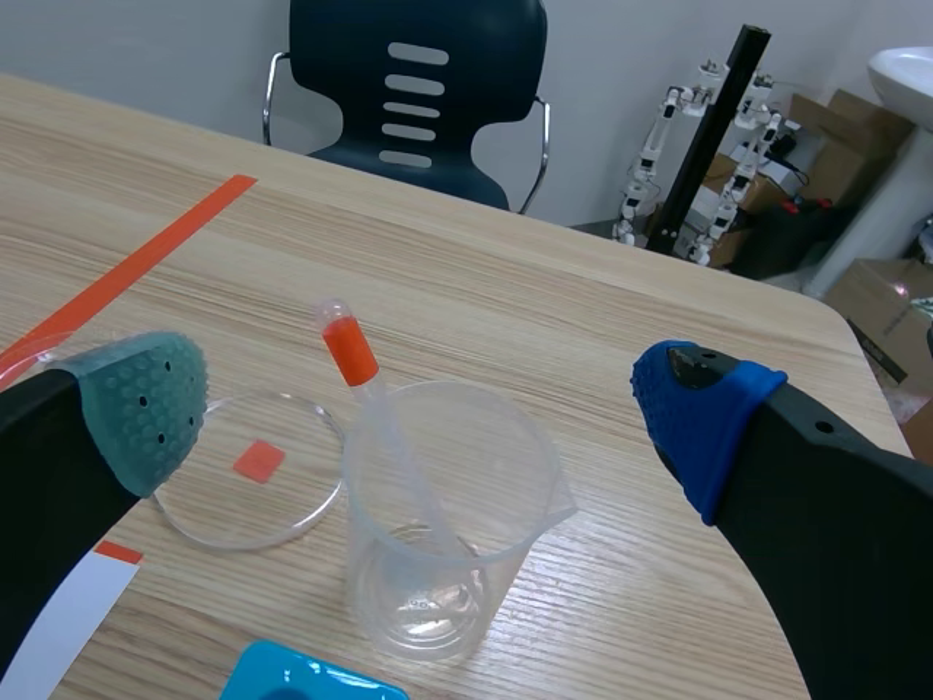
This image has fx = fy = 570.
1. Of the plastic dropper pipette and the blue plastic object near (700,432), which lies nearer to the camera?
The blue plastic object.
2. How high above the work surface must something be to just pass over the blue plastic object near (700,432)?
Approx. 203 mm.
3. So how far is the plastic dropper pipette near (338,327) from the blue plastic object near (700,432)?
Approx. 123 mm.
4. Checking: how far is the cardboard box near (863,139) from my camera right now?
Approx. 1688 mm.
